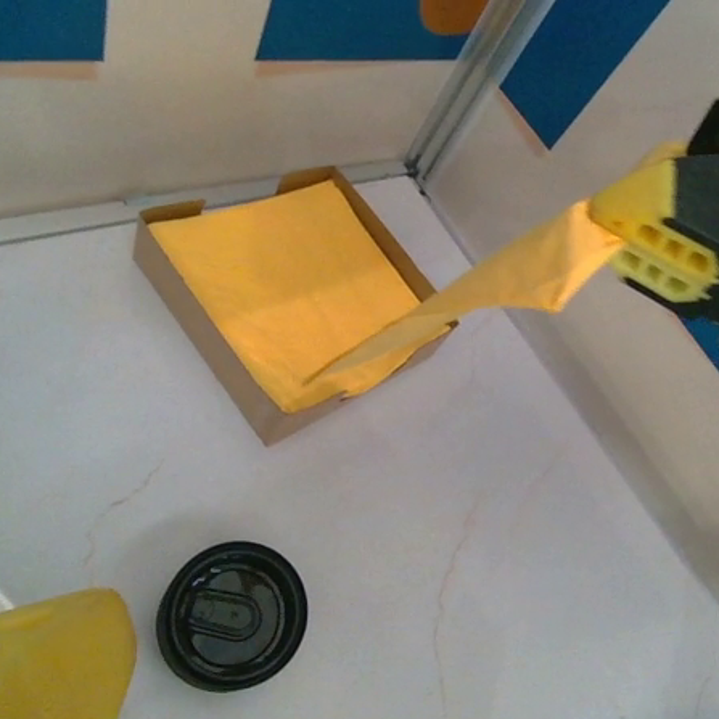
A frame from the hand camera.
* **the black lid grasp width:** 0.09 m.
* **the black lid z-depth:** 0.41 m.
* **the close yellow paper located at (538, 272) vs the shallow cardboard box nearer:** The close yellow paper.
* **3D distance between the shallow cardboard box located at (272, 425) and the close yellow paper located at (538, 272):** 0.30 m.
